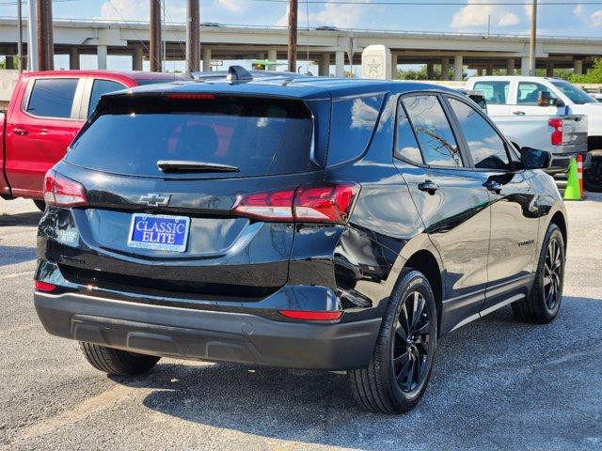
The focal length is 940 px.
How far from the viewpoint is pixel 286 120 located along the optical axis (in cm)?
439

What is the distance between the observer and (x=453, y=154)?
220 inches

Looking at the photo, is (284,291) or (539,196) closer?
(284,291)

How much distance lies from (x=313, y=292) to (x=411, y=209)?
0.92 metres

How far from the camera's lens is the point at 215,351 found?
4219 millimetres

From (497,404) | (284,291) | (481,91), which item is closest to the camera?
(284,291)

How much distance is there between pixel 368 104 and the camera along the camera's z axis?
477 centimetres

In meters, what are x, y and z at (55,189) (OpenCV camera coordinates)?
(-1.23, -0.18, 4.70)

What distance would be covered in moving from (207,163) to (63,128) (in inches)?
315

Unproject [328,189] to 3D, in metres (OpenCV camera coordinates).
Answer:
(0.12, -0.16, 4.20)

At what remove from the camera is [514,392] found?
523 centimetres

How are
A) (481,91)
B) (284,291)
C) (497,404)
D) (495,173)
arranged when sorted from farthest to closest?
1. (481,91)
2. (495,173)
3. (497,404)
4. (284,291)

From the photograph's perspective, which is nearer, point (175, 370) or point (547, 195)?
point (175, 370)

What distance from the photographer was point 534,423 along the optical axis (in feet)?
15.4

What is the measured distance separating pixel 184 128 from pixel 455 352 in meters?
2.60

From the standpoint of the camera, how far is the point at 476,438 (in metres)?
4.47

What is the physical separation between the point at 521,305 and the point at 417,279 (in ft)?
7.86

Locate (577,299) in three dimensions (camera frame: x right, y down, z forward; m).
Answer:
(2.34, 0.63, 7.95)

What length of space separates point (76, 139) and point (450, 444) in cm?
244

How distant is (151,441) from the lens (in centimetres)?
436

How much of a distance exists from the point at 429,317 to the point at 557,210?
8.29ft

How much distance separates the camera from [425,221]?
16.0 ft

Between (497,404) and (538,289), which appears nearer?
(497,404)
